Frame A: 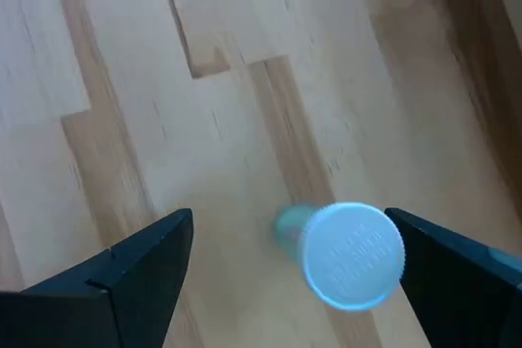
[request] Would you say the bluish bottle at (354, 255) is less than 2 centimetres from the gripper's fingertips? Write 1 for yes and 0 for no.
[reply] 0
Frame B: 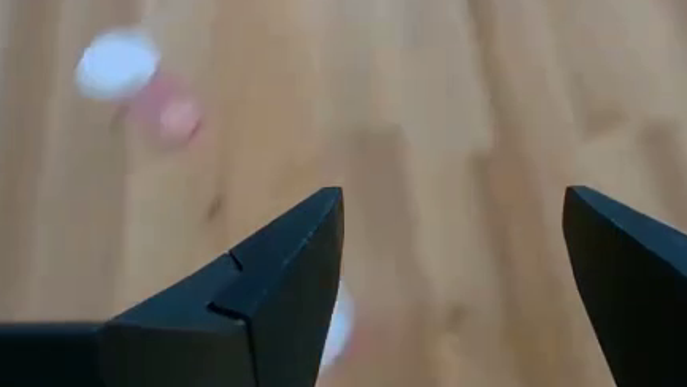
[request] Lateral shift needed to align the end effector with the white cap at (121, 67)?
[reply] 16.7 centimetres to the left
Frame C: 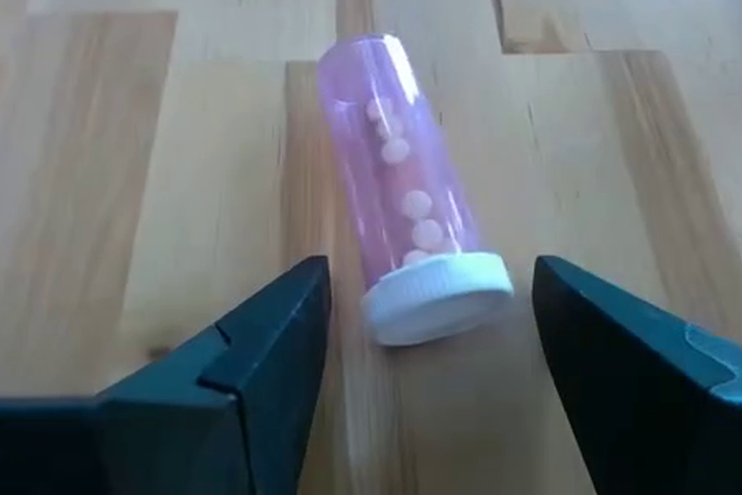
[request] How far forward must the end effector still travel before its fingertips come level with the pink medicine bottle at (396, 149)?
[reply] 1.7 centimetres
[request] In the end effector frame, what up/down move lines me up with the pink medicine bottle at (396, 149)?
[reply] 2.5 centimetres up
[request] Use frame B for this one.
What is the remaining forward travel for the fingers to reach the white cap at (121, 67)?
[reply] 16.7 centimetres
